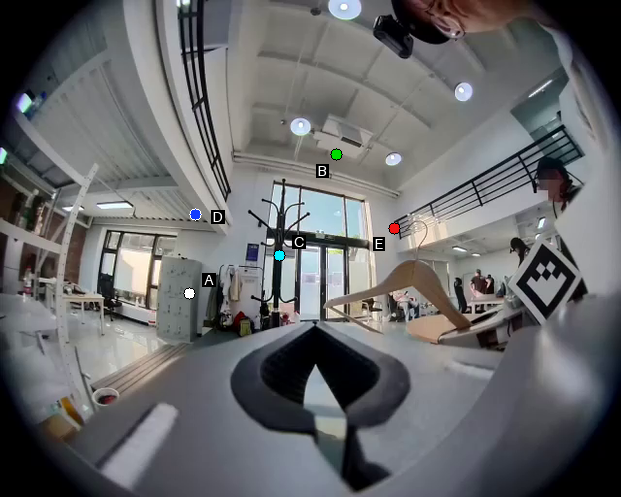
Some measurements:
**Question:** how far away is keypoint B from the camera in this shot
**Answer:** 14.1 feet or so.

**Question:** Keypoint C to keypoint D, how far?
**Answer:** About 10.7 feet.

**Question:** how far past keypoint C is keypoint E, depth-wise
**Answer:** Keypoint E is farther by 13.3 feet.

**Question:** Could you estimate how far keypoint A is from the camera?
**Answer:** The camera is 7.9 feet from keypoint A.

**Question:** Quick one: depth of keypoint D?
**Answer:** I'd say 9.0 feet.

